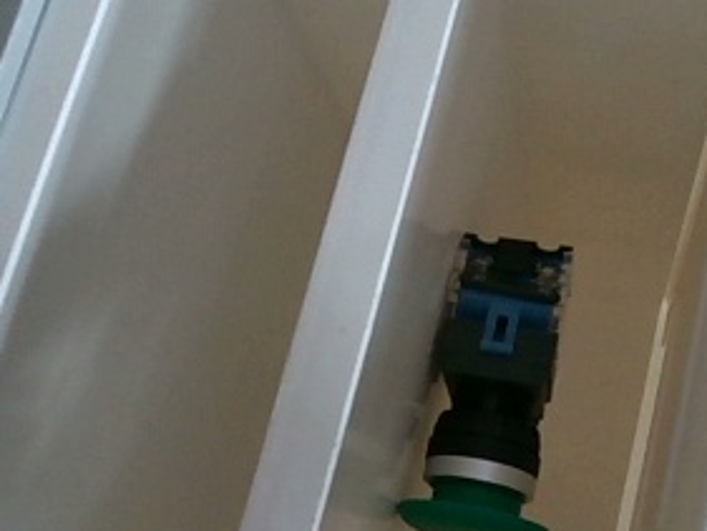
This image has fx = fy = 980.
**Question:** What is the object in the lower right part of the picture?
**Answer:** It is a push button switch with a green mushroom-shaped head and a black body.

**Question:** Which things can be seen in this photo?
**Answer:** A green and black push button switch and pale compartments with white dividers.

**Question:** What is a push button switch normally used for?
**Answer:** It is pressed to start, stop or control a machine or electrical circuit.

**Question:** what depth is point (3,268) at
Use centimetres.
**Answer:** around 16.5 cm

**Question:** distance from camera to point (345,366)? Use centimetres.
**Answer:** around 15.2 cm

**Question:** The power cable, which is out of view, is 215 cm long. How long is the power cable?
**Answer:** 215 cm

**Question:** Compared with the button at (501,396), is point (293,449) closer to the camera? Write 1 for yes and 0 for no.
**Answer:** 1

